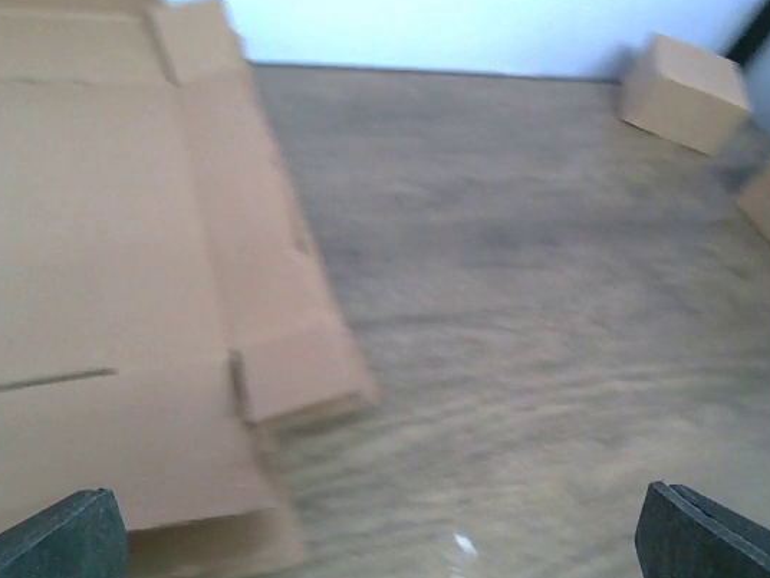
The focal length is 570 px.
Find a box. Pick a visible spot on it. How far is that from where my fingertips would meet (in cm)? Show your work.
Where the fingertips would meet: at (381, 522), depth ≈ 9.5 cm
Box: at (683, 92), depth ≈ 57.9 cm
Forward = object depth - fingertip depth = 57.9 - 9.5 = 48.4 cm
Right of the fingertips ≈ 31.7 cm
Down from the fingertips ≈ -26.7 cm
Total distance = √(forward² + right² + down²) = √(48.4² + 31.7² + (-26.7)²) = 63.7 cm
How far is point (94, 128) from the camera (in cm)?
38.9
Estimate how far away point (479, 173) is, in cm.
49.3
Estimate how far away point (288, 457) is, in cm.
29.1
